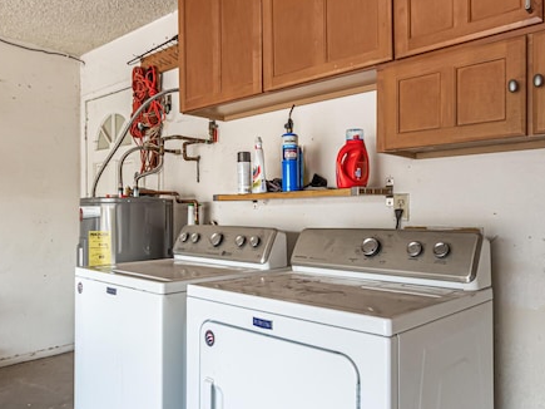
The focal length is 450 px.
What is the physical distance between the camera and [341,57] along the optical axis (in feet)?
5.58

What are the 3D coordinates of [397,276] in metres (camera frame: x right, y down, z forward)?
(0.42, 0.24, 1.54)

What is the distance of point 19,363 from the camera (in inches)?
134

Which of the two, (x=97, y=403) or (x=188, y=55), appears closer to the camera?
(x=97, y=403)

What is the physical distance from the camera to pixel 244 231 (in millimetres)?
2096

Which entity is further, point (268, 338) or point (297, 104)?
point (297, 104)

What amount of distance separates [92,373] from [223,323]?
0.84m

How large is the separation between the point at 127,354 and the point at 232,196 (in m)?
0.91

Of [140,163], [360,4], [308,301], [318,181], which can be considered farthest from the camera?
[140,163]

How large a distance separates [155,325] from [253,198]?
0.83 m

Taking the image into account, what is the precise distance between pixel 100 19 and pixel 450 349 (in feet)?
9.63

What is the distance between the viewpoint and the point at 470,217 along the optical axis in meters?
1.69

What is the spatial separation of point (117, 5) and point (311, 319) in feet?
8.24

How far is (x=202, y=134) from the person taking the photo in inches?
108

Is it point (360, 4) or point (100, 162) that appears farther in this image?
point (100, 162)

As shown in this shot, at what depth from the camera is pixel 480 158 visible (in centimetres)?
166

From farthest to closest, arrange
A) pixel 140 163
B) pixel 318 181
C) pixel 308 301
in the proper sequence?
pixel 140 163, pixel 318 181, pixel 308 301

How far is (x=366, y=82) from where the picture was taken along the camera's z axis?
6.15 feet

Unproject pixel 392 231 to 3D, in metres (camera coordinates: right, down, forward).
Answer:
(0.43, 0.10, 1.63)

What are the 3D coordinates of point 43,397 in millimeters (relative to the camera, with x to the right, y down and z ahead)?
(-1441, 1208, 2797)

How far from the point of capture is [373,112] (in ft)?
6.39

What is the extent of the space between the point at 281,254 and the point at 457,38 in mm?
1088

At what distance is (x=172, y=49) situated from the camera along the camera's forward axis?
9.30ft
